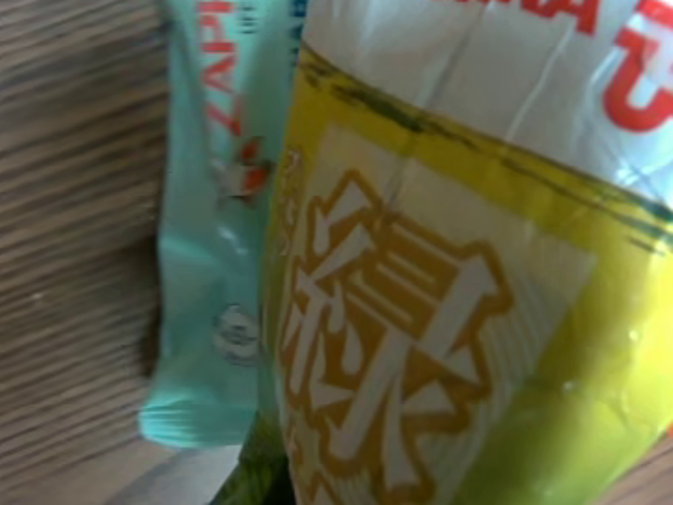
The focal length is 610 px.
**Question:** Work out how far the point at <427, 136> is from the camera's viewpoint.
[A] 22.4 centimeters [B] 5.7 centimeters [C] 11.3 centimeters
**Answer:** B

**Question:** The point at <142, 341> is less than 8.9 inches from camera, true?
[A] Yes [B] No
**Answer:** A

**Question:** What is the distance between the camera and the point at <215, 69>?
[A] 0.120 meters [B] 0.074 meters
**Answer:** A

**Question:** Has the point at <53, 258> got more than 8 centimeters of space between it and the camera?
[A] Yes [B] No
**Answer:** A

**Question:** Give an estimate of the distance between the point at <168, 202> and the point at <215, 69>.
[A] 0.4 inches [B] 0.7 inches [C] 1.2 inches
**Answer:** C

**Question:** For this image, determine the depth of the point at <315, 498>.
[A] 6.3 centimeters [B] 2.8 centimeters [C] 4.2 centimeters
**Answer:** A

